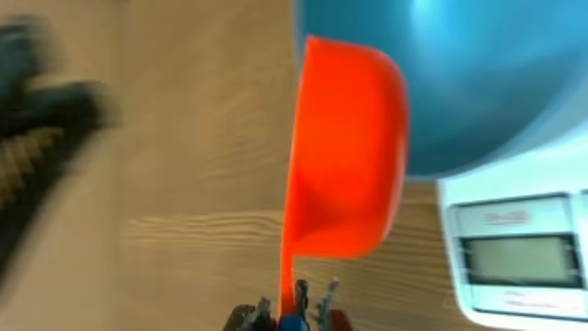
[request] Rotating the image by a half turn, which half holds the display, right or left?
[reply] left
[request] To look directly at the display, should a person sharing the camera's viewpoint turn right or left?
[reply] right
